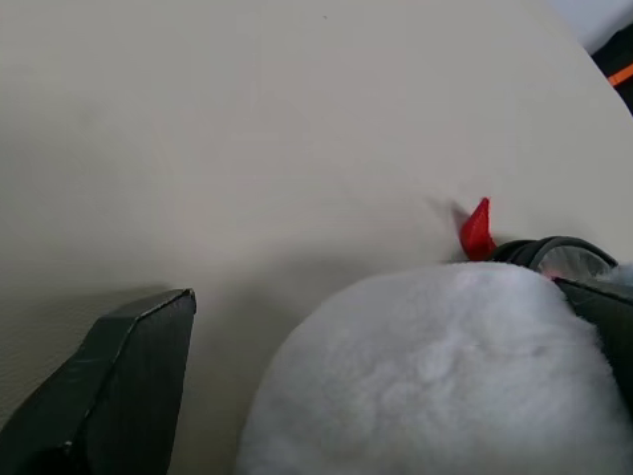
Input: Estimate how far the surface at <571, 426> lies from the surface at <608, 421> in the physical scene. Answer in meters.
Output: About 0.007m.
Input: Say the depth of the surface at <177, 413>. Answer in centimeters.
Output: About 8.8cm.
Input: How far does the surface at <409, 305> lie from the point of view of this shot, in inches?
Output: About 3.4in.
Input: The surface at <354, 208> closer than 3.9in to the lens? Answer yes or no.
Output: No.
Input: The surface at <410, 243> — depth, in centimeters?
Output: About 17.4cm.
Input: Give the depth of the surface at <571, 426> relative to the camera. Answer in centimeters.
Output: About 7.1cm.
